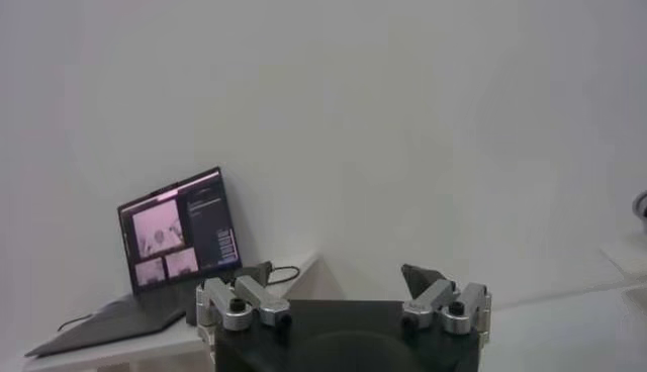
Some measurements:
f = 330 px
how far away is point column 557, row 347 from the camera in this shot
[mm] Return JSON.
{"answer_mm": 481}
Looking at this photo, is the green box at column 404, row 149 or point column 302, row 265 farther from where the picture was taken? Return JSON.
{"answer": null}
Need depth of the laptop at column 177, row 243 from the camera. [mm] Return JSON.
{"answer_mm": 890}
